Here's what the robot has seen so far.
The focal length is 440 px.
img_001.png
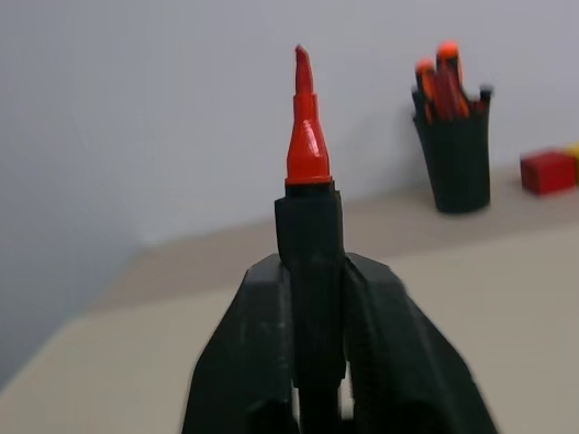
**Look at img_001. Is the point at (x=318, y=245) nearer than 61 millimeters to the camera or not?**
no

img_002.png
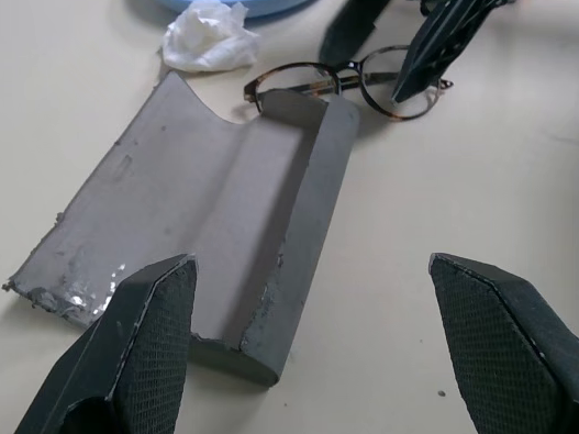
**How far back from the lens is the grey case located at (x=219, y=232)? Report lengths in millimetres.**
around 230 millimeters

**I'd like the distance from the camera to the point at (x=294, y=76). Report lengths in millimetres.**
around 309 millimeters

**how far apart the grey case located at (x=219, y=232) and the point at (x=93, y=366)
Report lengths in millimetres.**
around 170 millimeters

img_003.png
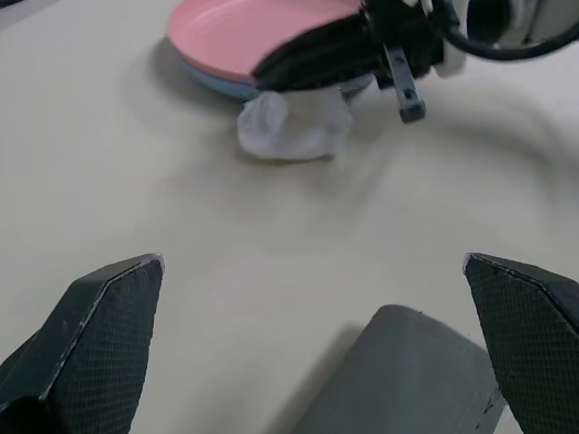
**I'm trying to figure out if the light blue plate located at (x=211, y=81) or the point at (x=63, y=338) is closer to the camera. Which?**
the point at (x=63, y=338)

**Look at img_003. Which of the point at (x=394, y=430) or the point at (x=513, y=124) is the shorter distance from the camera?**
the point at (x=394, y=430)

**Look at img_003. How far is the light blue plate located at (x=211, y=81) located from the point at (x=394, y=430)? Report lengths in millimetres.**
around 269 millimeters

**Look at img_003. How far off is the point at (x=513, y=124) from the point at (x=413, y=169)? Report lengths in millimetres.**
around 94 millimeters

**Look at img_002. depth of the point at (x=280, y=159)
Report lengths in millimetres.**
around 260 millimeters

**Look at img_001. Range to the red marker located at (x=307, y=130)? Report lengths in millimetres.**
around 97 millimeters

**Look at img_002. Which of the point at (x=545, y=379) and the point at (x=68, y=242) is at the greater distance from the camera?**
the point at (x=68, y=242)

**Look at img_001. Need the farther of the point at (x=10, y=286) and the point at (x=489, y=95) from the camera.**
the point at (x=10, y=286)

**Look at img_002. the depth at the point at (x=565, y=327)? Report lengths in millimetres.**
around 69 millimeters

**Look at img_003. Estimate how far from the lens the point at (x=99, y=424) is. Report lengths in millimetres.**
around 65 millimeters

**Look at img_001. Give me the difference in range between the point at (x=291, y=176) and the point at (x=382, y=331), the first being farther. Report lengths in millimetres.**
around 29 millimeters

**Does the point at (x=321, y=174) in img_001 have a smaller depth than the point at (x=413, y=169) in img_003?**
yes

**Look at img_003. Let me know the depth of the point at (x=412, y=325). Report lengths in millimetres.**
around 179 millimeters

